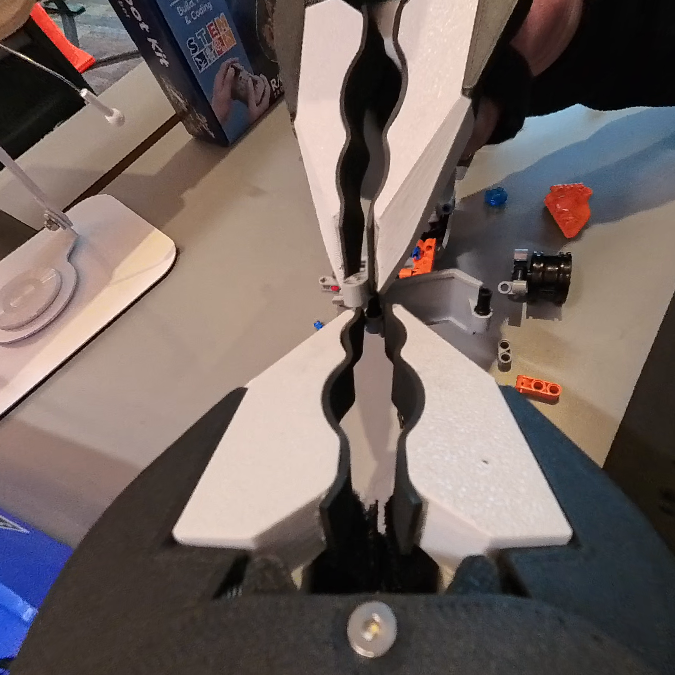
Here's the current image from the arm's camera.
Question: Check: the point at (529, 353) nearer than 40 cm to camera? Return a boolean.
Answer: true

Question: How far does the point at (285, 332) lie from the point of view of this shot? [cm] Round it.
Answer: about 28 cm

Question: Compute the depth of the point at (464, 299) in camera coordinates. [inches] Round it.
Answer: about 6 in

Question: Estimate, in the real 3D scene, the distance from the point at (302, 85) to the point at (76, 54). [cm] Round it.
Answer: about 349 cm

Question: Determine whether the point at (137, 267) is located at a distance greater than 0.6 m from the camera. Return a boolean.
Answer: false

